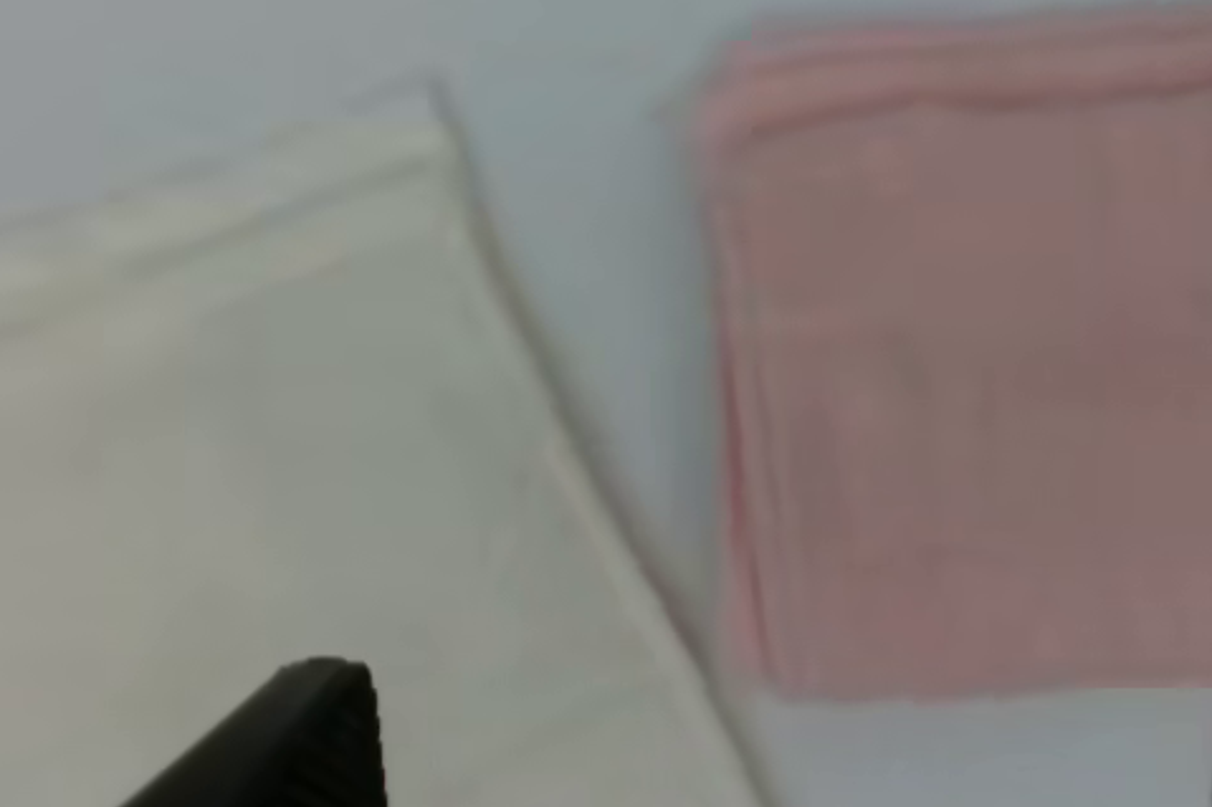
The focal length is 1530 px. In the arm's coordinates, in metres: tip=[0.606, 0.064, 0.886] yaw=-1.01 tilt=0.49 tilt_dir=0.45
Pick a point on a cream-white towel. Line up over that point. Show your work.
Cream-white towel: at (246, 479)
Where the gripper would land: (733, 574)
Error right in the picture ≈ -0.090 m
Error up in the picture ≈ 0.019 m
Picture right, in the arm's axes = (cos(yaw), sin(yaw)) = (cos(-1.01), sin(-1.01)) = (0.532, -0.847)
Picture up, in the arm's axes = (-sin(yaw), cos(yaw)) = (0.847, 0.532)
Move = error right * picture right + error up * picture up = -0.090 * (0.532, -0.847) + 0.019 * (0.847, 0.532) = (-0.032, 0.086) m
Goal = tip + move = (0.606, 0.064) + (-0.032, 0.086) = (0.574, 0.150) m
Distance to move = sqrt((-0.032)^2 + 0.086^2) = 0.092 m
Lined up already (within 0.02 m)? 0.092 >= 0.02, so no
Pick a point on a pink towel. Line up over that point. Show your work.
Pink towel: at (1132, 347)
Where the gripper would land: (733, 574)
Error right in the picture ≈ 0.074 m
Error up in the picture ≈ 0.040 m
Picture right, in the arm's axes = (cos(yaw), sin(yaw)) = (cos(-1.01), sin(-1.01)) = (0.532, -0.847)
Picture up, in the arm's axes = (-sin(yaw), cos(yaw)) = (0.847, 0.532)
Move = error right * picture right + error up * picture up = 0.074 * (0.532, -0.847) + 0.040 * (0.847, 0.532) = (0.073, -0.041) m
Goal = tip + move = (0.606, 0.064) + (0.073, -0.041) = (0.679, 0.023) m
Distance to move = sqrt(0.073^2 + (-0.041)^2) = 0.084 m
Lined up already (within 0.02 m)? 0.084 >= 0.02, so no
